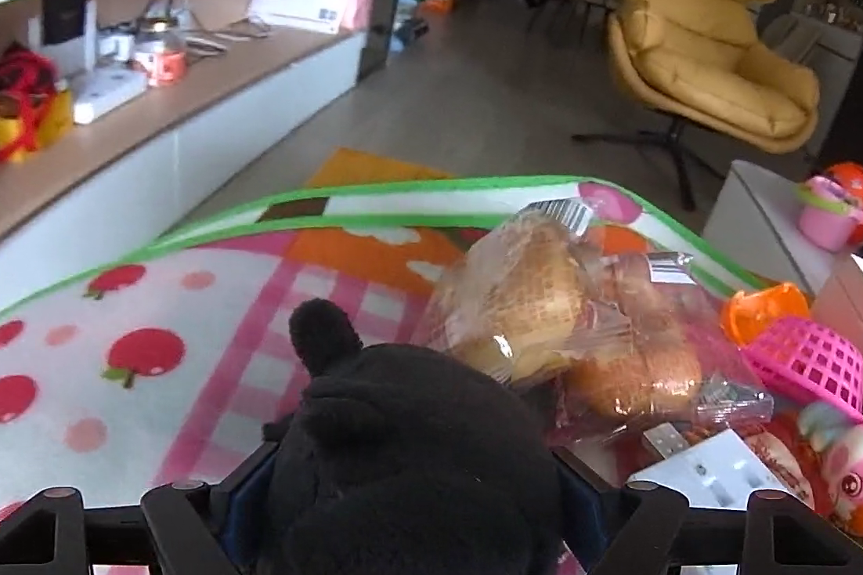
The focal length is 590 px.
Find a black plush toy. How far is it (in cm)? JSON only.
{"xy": [404, 471], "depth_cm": 10.6}
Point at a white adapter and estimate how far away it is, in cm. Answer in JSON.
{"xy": [701, 471], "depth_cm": 17.4}
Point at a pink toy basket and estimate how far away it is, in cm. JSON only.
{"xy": [811, 364], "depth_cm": 20.9}
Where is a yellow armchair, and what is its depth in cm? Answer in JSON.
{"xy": [701, 27], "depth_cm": 184.4}
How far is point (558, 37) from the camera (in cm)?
356.4
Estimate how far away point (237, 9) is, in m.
1.618
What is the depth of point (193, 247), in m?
0.273
